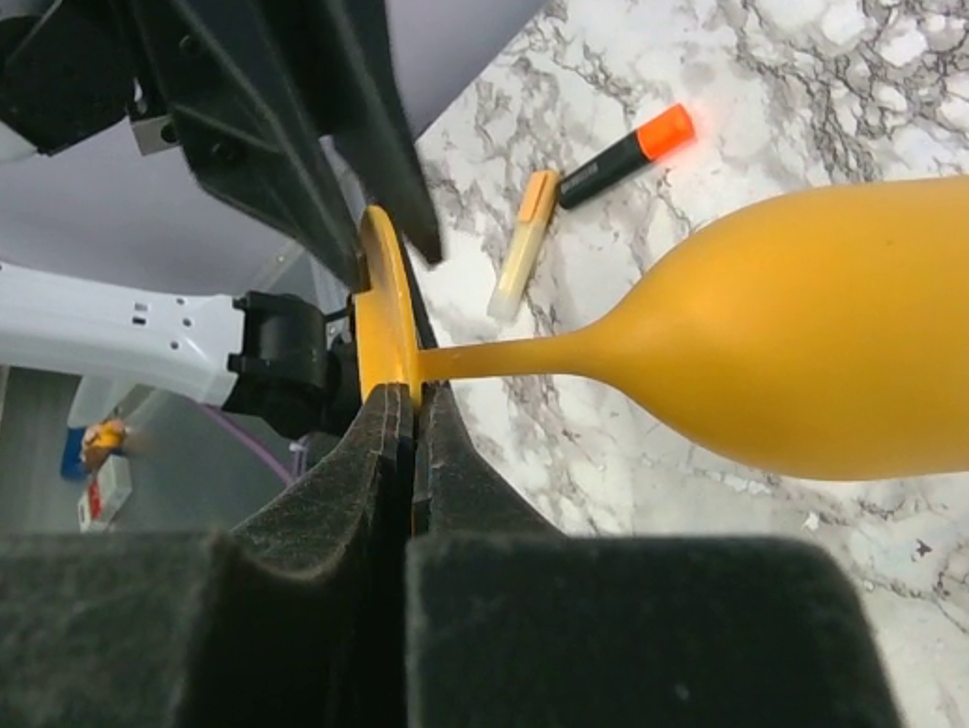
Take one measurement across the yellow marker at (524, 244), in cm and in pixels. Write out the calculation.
True span ~ 11.5 cm
Edge pixels: (500, 318), (549, 170)
Span in the image = sqrt((549 - 500)**2 + (318 - 170)**2) = 156 px
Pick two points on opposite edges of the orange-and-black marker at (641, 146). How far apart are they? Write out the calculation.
True span ~ 10.5 cm
Edge pixels: (557, 198), (688, 118)
Span in the image = sqrt((688 - 557)**2 + (198 - 118)**2) = 153 px
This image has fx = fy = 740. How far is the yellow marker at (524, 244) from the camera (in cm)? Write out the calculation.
Distance = focal length * true span / span in the image = 740 * 11.5 / 156 = 54.6 cm
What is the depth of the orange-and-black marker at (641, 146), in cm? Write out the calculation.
Distance = focal length * true span / span in the image = 740 * 10.5 / 153 = 50.8 cm
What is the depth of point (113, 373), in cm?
47.3
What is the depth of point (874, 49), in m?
0.41
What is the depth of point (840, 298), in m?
0.16
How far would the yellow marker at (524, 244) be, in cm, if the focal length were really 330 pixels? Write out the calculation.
Distance = focal length * true span / span in the image = 330 * 11.5 / 156 = 24.3 cm
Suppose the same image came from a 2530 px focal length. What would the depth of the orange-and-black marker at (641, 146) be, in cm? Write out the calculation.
Distance = focal length * true span / span in the image = 2530 * 10.5 / 153 = 173.6 cm
